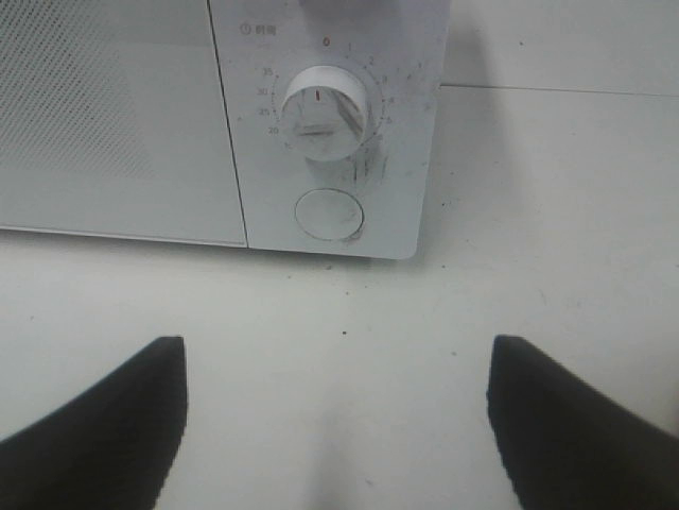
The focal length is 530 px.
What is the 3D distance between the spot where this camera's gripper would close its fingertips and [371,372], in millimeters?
143

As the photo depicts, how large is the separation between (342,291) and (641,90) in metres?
0.357

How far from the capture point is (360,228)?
0.278 m

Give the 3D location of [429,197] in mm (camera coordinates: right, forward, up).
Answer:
(61, 361, 26)

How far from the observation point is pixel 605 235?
33.2 centimetres

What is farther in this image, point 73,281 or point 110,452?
point 73,281

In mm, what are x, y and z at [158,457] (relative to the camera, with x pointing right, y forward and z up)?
(-34, 102, -42)

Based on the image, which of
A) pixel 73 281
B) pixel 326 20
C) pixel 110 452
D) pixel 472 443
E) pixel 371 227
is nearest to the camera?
pixel 110 452

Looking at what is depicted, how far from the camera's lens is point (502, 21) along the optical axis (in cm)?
59.8

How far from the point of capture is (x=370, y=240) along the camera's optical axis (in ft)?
0.928

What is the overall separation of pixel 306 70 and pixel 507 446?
0.534ft

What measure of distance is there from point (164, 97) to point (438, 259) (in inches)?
6.89

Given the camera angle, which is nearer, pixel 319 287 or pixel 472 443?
pixel 472 443

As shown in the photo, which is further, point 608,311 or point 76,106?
point 608,311

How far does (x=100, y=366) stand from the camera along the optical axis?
0.856 feet

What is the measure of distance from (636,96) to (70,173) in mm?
450

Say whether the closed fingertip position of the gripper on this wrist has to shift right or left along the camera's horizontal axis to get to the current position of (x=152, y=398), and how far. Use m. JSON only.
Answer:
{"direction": "left", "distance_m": 0.034}

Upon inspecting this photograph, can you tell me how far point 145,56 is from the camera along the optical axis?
22.7 cm

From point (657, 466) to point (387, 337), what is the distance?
206 mm

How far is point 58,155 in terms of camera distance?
10.58 inches

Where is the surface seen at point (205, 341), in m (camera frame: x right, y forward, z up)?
(-0.069, 0.272, -0.054)

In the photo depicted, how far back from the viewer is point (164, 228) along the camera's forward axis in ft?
0.966

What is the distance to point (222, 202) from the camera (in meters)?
0.276

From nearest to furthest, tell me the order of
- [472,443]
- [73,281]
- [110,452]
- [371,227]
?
[110,452]
[472,443]
[371,227]
[73,281]

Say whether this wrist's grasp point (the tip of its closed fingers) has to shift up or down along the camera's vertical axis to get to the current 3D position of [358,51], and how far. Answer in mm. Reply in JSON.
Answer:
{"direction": "up", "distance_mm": 105}

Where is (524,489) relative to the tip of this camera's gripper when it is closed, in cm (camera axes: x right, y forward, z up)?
(3.6, -1.5, -1.8)

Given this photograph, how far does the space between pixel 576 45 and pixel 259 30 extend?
1.469 feet
